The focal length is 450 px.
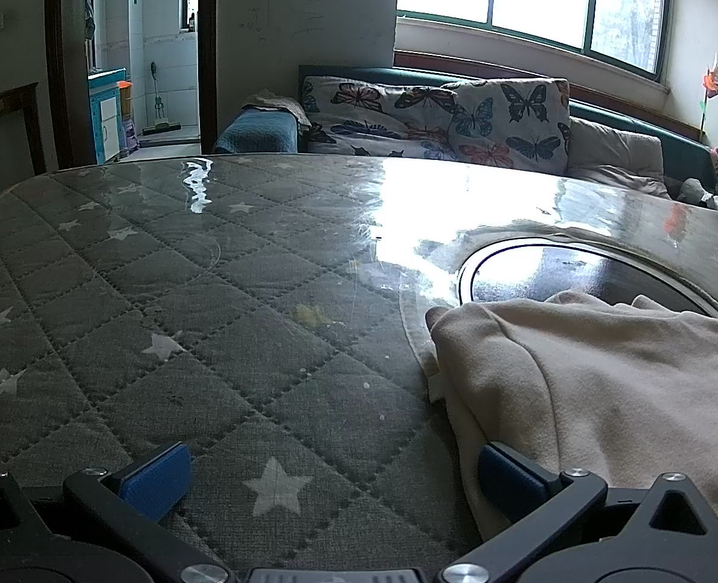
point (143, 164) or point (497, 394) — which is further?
point (143, 164)

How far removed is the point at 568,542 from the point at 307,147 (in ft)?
5.368

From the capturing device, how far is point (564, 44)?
94.66 inches

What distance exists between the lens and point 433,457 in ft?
0.538

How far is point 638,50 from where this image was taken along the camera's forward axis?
239.8cm

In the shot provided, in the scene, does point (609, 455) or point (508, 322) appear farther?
point (508, 322)

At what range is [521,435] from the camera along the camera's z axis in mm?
144

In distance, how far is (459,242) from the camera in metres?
0.339

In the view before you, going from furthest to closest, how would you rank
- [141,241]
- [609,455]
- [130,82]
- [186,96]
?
[186,96] > [130,82] > [141,241] > [609,455]

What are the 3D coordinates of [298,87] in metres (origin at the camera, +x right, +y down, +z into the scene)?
(-0.254, -0.907, 1.827)

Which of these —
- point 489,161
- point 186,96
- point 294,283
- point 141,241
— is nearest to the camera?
point 294,283

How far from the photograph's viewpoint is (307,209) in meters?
0.371

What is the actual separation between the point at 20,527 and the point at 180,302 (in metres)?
0.193

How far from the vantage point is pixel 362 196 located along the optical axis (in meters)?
0.407

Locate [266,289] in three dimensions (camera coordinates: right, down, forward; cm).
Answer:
(-5.4, -0.1, 25.8)

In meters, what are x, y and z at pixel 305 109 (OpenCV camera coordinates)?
(-0.206, -0.733, 1.684)

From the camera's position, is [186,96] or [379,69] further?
[186,96]

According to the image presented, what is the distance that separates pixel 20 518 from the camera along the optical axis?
0.059 meters

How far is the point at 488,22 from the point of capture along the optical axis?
2346 millimetres

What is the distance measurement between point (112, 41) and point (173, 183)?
4.093 meters

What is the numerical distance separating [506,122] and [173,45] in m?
3.367

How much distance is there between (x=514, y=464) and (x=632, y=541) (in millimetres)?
53

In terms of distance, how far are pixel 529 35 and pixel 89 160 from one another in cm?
272.4
